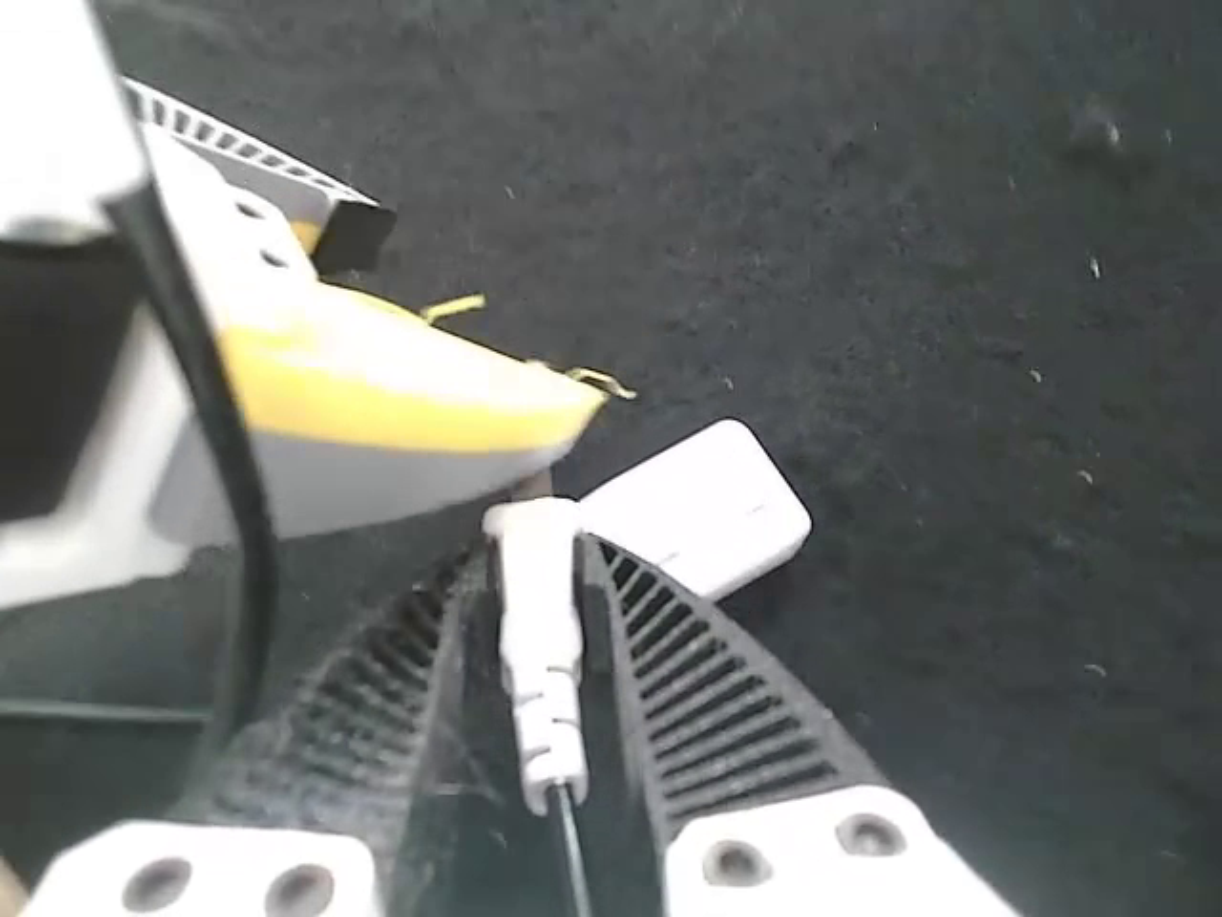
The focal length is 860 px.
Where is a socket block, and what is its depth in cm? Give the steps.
Pixel: (697, 507)
Edges: (658, 454), (735, 588)
Size in pixels = sqrt((735 - 658)^2 + (588 - 454)^2) = 155 px
Real size: about 3.3 cm
Distance = focal length * real size / size in pixels = 860 * 3.3 / 155 = 18.3 cm
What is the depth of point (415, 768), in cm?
8.5
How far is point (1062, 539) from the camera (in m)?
0.200
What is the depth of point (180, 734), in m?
0.181
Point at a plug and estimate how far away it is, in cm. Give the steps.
Pixel: (541, 652)
Edges: (500, 661), (581, 651)
Size in pixels = sqrt((581 - 500)^2 + (661 - 651)^2) = 82 px
Real size: about 1.1 cm
Distance = focal length * real size / size in pixels = 860 * 1.1 / 82 = 11.5 cm
